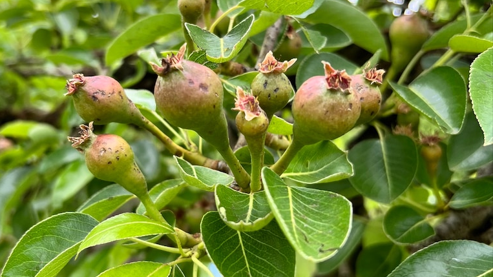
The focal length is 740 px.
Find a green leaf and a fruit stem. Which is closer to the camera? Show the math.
Green leaf: pixel (123, 229), depth ≈ 24.1 cm
Fruit stem: pixel (177, 147), depth ≈ 28.8 cm
Depths: 24.1 < 28.8
Closer to the camera: green leaf
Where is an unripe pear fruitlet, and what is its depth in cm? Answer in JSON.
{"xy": [324, 107], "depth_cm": 22.6}
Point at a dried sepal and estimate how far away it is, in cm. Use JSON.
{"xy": [274, 64], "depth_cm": 24.1}
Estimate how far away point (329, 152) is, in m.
0.264
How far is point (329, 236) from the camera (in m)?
0.219
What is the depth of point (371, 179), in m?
0.330
